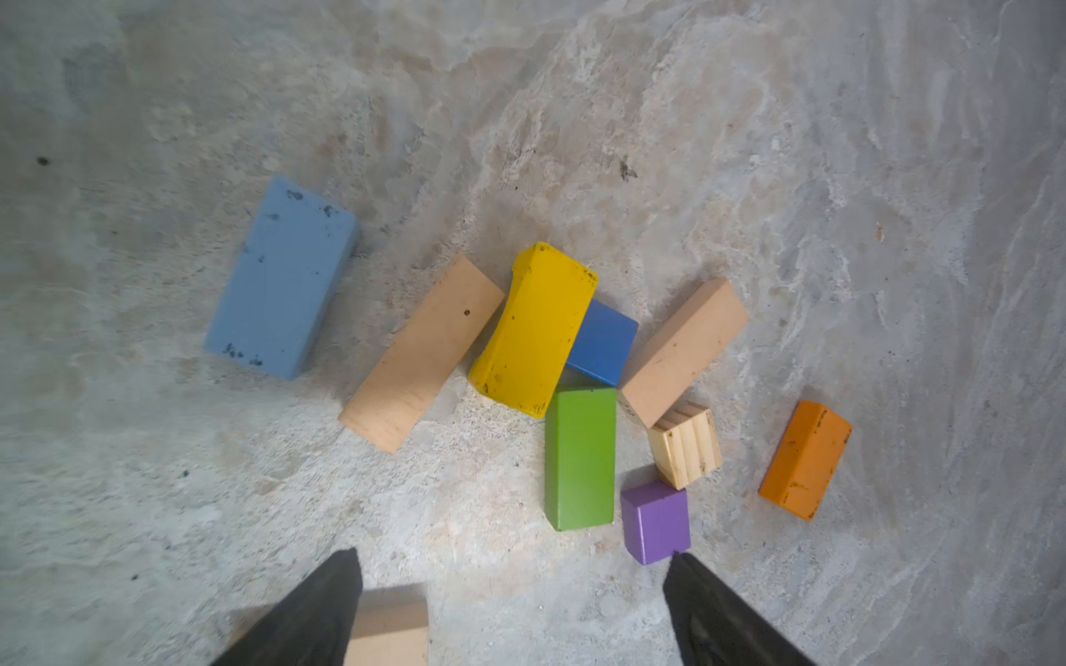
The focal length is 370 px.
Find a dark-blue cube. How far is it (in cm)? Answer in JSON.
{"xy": [603, 343], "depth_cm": 16.5}
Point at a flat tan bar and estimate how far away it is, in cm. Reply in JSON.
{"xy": [421, 354], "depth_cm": 14.4}
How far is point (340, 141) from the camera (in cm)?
14.3
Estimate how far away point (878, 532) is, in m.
0.252
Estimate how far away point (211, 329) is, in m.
0.125
